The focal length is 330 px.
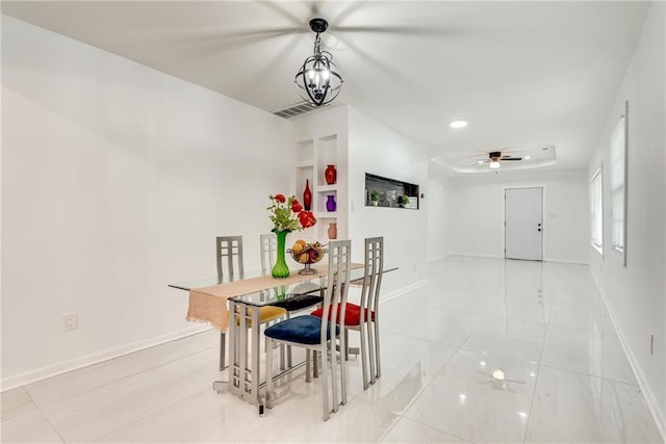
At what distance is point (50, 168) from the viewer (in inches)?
96.2

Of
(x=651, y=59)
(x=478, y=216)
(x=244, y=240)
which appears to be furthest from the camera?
(x=478, y=216)

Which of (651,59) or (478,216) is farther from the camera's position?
(478,216)

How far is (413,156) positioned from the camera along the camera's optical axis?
17.7 feet

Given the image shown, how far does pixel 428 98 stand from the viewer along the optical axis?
11.9 feet

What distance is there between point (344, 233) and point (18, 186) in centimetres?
285

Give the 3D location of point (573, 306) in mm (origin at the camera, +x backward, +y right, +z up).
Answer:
(-4344, 3205, -1122)

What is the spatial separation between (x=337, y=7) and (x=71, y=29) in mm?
1986

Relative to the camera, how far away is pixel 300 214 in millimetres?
2299

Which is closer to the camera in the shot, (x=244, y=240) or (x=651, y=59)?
(x=651, y=59)

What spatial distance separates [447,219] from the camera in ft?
32.5

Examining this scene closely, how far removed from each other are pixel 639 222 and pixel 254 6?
3.08 meters

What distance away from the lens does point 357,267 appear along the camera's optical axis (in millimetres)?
2859

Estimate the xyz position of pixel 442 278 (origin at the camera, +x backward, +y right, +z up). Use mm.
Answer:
(-6371, 2143, -1097)

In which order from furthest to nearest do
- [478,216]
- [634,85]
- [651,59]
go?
[478,216] → [634,85] → [651,59]

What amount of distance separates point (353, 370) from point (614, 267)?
3298 millimetres

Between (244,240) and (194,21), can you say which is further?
(244,240)

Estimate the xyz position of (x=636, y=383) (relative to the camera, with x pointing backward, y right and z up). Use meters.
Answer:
(-2.30, 2.14, -1.14)

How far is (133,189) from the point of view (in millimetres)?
2896

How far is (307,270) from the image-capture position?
2.60m

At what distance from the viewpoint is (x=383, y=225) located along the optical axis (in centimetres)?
455

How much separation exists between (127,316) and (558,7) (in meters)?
3.97

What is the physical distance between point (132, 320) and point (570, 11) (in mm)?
4057
